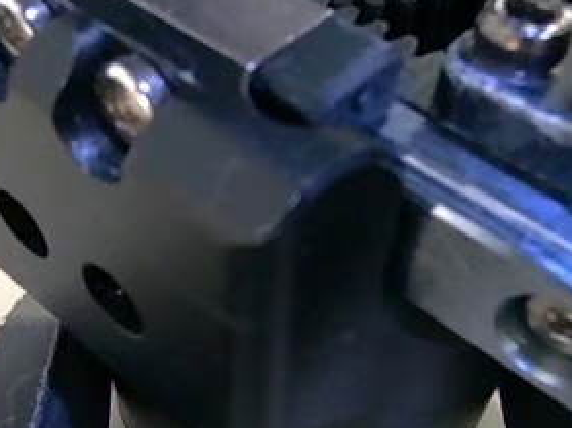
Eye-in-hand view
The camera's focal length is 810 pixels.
[request] Depth of point column 68, row 390 from the viewer, in cm? Return JSON.
[reply] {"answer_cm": 7.0}
[request] Depth of point column 474, row 326 from the viewer, in cm? Return JSON.
[reply] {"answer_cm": 5.5}
[request] Depth of point column 130, row 211 from the viewer, in cm? Return JSON.
[reply] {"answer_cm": 5.4}
[request] Depth of point column 37, row 314 from the viewer, in cm? Return JSON.
[reply] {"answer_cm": 7.5}
[request] Depth of point column 25, row 398 from the viewer, in cm? Return JSON.
[reply] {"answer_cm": 6.5}
[request] Depth of point column 365, row 300 from the viewer, in cm? Return JSON.
[reply] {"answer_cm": 5.7}
